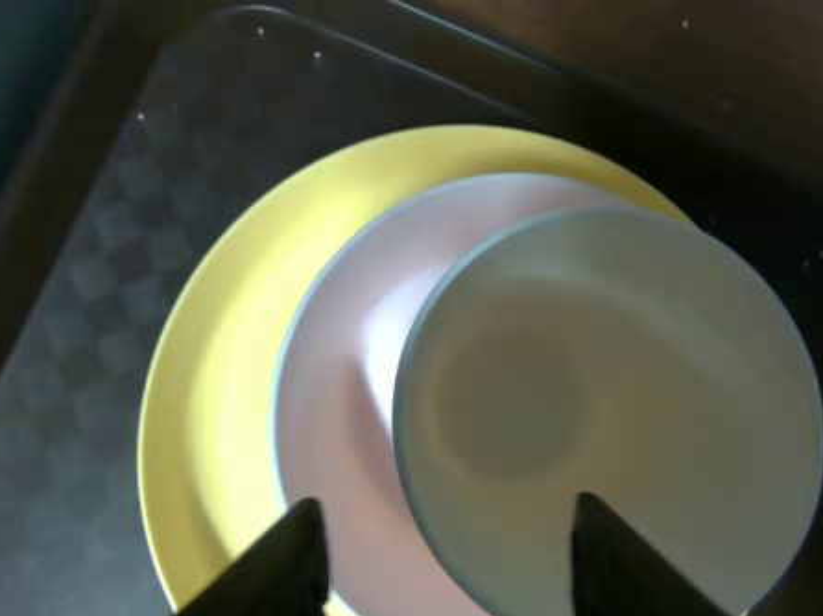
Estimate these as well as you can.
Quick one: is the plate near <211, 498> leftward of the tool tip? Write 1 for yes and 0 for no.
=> 1
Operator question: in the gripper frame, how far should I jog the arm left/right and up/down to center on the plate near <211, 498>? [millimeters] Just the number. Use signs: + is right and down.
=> -66, 46
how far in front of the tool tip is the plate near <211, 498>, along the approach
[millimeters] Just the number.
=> 66
